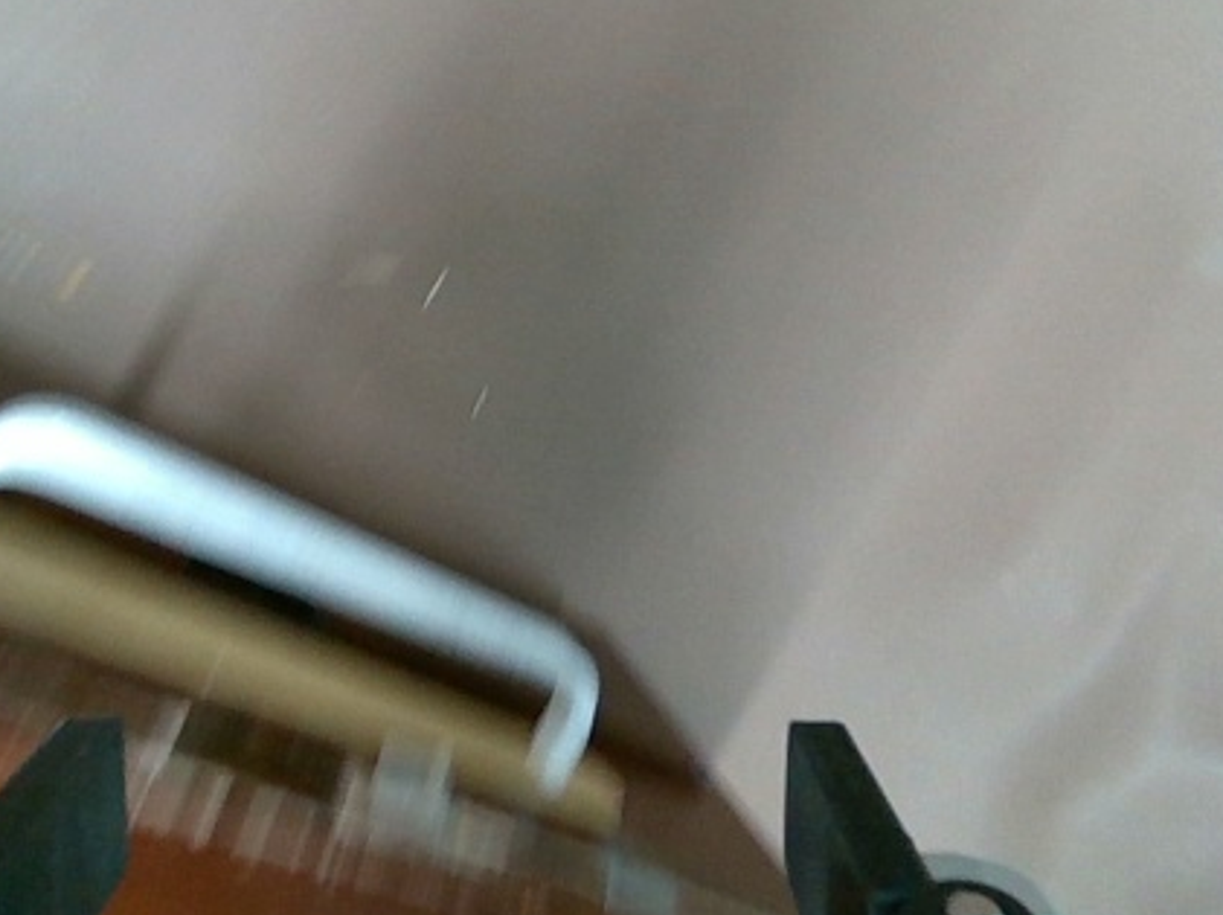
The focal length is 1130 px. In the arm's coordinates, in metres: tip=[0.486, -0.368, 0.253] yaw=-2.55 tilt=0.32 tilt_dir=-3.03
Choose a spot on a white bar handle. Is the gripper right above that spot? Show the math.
White bar handle: at (274, 538)
Where the gripper would land: (295, 339)
Gap right in the image ≈ -0.019 m
Gap up in the image ≈ -0.015 m
Image right, in the arm's axes = (cos(yaw), sin(yaw)) = (cos(-2.55), sin(-2.55)) = (-0.830, -0.558)
Image up, in the arm's axes = (-sin(yaw), cos(yaw)) = (0.558, -0.830)
Move = gap right × image right + gap up × image up = -0.019 × (-0.830, -0.558) + (-0.015) × (0.558, -0.830) = (0.007, 0.023) m
Goal = tip + move = (0.486, -0.368) + (0.007, 0.023) = (0.493, -0.345) m
Distance to move = √(0.007² + 0.023²) = 0.024 m
Lined up (within 0.02 m)? 0.024 ≥ 0.02, so no
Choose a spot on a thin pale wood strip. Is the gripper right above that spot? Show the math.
Thin pale wood strip: at (175, 617)
Where the gripper would land: (295, 339)
Gap right in the image ≈ -0.042 m
Gap up in the image ≈ -0.019 m
Image right, in the arm's axes = (cos(yaw), sin(yaw)) = (cos(-2.55), sin(-2.55)) = (-0.830, -0.558)
Image up, in the arm's axes = (-sin(yaw), cos(yaw)) = (0.558, -0.830)
Move = gap right × image right + gap up × image up = -0.042 × (-0.830, -0.558) + (-0.019) × (0.558, -0.830) = (0.024, 0.039) m
Goal = tip + move = (0.486, -0.368) + (0.024, 0.039) = (0.510, -0.329) m
Distance to move = √(0.024² + 0.039²) = 0.046 m
Lined up (within 0.02 m)? 0.046 ≥ 0.02, so no
